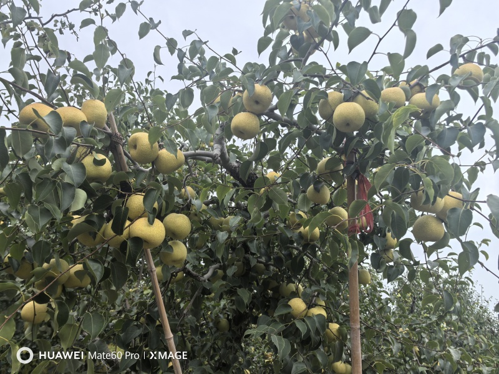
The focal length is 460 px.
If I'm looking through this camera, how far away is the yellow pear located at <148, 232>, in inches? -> 42.7 inches
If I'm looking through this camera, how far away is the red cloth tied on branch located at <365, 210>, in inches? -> 46.2 inches
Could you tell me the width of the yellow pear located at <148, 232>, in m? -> 0.086 meters
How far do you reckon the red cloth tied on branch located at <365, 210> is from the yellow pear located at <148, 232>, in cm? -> 54.2 centimeters
